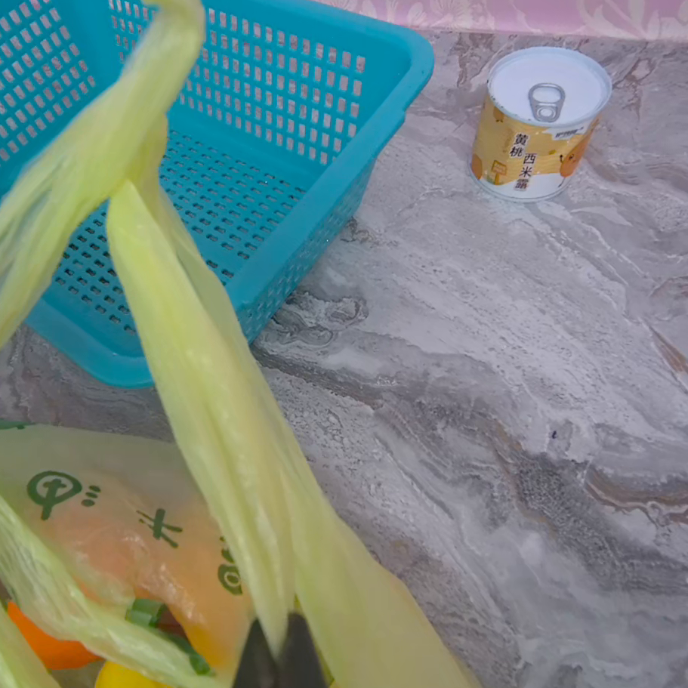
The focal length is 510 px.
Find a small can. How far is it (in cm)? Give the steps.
Location: (549, 91)
Edge pixels: (482, 111), (590, 135)
Apparent size = sqrt((590 - 482)^2 + (135 - 111)^2) = 111 px
Physical size ≈ 6.8 cm
Distance = focal length * physical size / apparent size = 510 * 6.8 / 111 = 31.2 cm
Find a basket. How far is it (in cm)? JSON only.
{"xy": [306, 78], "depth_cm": 35.5}
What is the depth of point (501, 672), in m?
0.24
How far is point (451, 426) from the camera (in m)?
0.30
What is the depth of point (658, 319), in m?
0.31
